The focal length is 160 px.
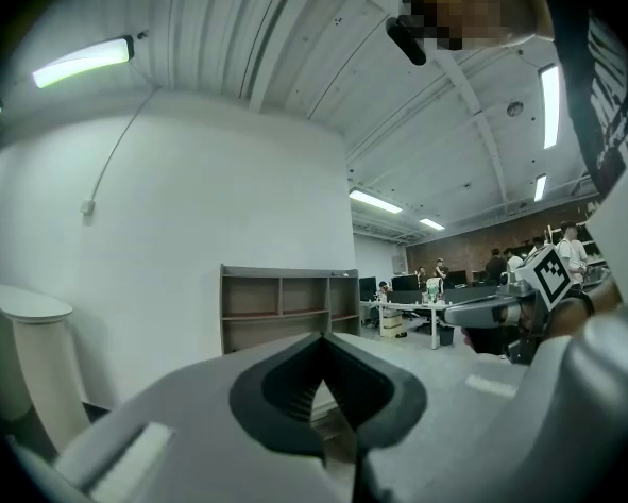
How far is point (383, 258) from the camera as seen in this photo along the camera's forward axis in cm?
430.7

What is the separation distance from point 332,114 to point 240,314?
1.919m

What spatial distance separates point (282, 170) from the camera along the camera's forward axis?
1129 mm

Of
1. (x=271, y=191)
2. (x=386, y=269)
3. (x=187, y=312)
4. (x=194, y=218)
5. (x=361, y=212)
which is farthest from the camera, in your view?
(x=386, y=269)

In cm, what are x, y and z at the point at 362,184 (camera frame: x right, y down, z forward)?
(81.1, -112.7, 249.6)

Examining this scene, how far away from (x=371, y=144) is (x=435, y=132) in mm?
792

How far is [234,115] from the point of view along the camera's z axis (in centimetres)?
102.1

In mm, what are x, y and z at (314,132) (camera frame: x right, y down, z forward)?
(-9, -1175, 1369)

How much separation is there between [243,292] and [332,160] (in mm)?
1351

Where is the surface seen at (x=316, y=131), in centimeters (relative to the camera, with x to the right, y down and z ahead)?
(1.2, -120.3, 138.5)

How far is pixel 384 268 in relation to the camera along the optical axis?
4.252 metres

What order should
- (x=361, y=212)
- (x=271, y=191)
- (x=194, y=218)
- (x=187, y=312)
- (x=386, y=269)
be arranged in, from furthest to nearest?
(x=386, y=269) → (x=361, y=212) → (x=271, y=191) → (x=194, y=218) → (x=187, y=312)

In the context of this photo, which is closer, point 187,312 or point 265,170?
point 187,312

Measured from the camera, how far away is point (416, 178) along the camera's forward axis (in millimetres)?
2190

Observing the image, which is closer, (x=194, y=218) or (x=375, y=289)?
(x=194, y=218)

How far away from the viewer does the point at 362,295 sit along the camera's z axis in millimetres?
3468

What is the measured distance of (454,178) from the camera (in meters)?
2.000

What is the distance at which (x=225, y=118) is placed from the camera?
98.4cm

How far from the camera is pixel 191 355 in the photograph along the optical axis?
666mm

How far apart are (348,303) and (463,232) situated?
4846mm

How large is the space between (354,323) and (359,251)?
3.071m

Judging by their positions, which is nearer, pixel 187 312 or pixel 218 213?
pixel 187 312

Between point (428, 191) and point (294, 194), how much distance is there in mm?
2760
